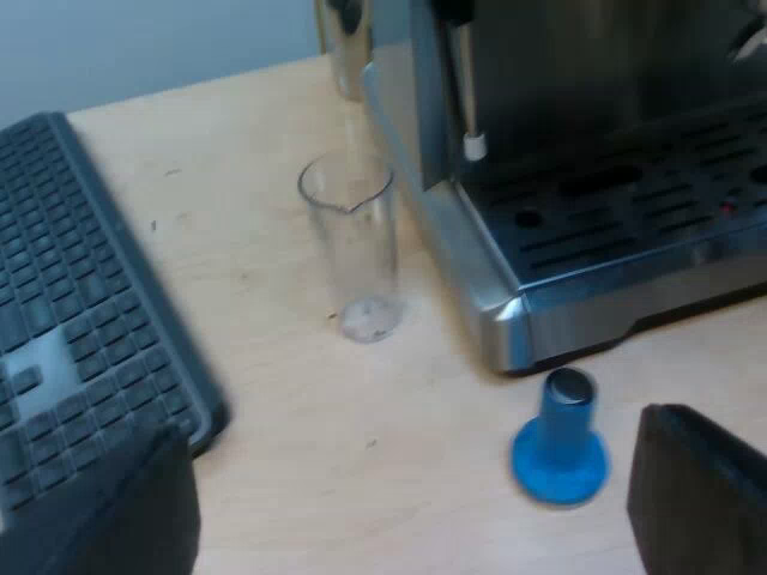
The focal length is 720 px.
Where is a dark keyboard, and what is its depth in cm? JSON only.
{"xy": [84, 312], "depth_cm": 48.7}
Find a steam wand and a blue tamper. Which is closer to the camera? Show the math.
Steam wand: pixel (470, 96), depth ≈ 43.0 cm
Blue tamper: pixel (560, 439), depth ≈ 35.1 cm
Comparison: 35.1 < 43.0
Closer to the camera: blue tamper
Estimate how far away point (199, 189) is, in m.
0.60
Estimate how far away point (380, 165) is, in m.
0.41
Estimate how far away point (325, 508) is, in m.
0.39
